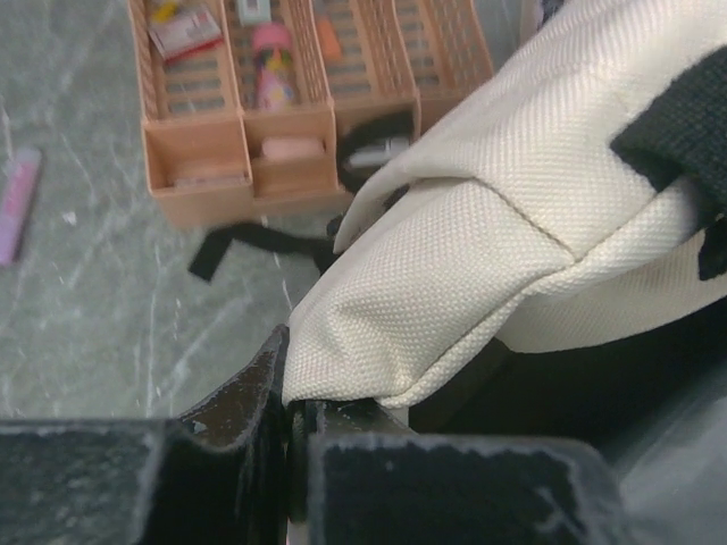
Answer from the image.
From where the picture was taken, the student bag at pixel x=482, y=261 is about 9 cm away.
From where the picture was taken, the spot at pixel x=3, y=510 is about 3 cm away.
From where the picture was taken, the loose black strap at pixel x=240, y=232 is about 48 cm away.
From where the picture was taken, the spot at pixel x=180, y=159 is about 46 cm away.
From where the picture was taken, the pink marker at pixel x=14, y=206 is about 43 cm away.
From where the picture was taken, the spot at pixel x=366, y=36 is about 56 cm away.
